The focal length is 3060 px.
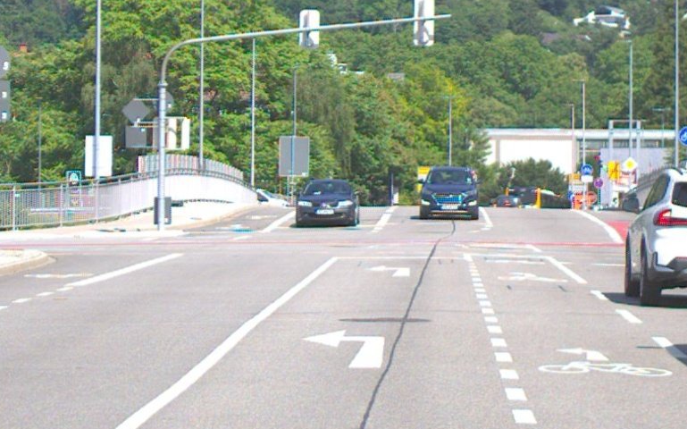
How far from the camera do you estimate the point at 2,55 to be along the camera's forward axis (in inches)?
1994

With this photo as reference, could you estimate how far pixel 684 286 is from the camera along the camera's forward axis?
35449 millimetres

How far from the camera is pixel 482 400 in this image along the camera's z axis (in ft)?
65.7

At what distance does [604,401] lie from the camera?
66.7 feet

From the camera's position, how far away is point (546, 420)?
60.7 ft

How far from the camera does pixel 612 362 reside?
24404mm

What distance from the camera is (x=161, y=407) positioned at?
62.8 feet
